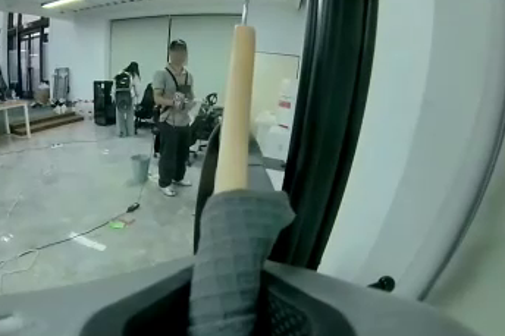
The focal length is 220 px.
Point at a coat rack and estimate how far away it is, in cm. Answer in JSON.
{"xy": [317, 190], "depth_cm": 14.3}
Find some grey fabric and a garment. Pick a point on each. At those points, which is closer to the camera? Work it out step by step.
Grey fabric: at (242, 223), depth ≈ 7.7 cm
Garment: at (173, 137), depth ≈ 226.0 cm
Compare the depths: 7.7 < 226.0
Closer: grey fabric
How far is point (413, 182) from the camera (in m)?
0.269
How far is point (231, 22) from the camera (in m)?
3.974
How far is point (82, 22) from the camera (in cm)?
434.3
